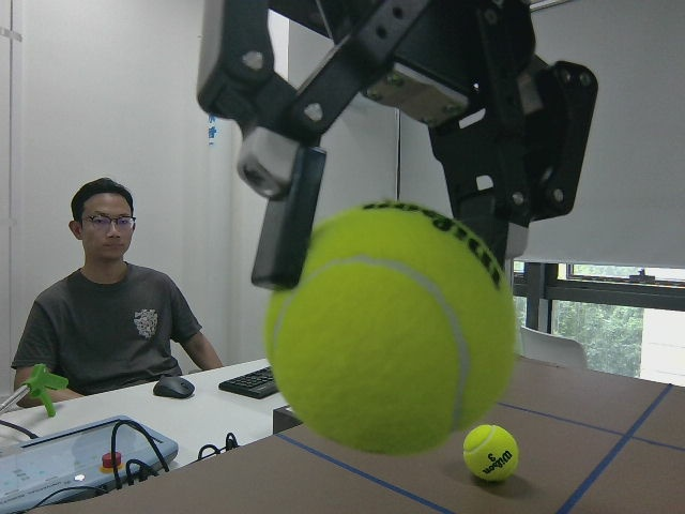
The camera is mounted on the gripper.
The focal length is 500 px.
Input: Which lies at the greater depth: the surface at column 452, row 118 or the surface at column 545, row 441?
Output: the surface at column 545, row 441
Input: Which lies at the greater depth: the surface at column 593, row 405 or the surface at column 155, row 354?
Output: the surface at column 155, row 354
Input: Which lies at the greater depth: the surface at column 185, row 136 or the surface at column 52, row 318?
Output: the surface at column 185, row 136
